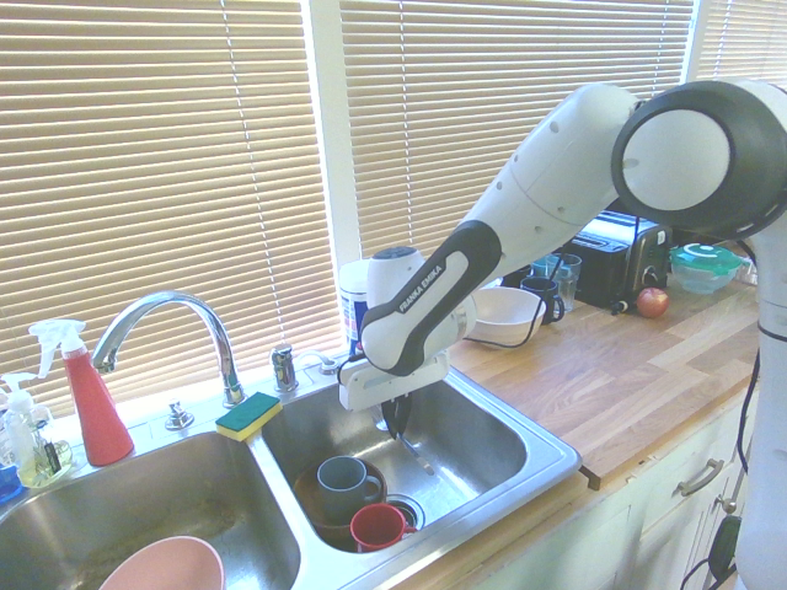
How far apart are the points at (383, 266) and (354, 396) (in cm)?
21.9
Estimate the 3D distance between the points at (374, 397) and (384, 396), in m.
0.019
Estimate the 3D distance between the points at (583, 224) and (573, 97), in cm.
12.4
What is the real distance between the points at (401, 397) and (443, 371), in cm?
8.7
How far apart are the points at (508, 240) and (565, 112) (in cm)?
13.3
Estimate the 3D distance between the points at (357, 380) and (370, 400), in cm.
5.2
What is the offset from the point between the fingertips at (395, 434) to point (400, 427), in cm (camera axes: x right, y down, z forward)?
0.9, -1.8, -1.6
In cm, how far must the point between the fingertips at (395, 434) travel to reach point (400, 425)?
2.8
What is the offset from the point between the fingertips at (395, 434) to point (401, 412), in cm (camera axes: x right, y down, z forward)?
1.1, -4.7, -2.8
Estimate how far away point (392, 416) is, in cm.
84.0
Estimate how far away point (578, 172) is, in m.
0.452
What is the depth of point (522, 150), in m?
0.497
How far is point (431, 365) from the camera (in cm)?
83.4
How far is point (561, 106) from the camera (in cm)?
46.6
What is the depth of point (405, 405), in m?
0.846
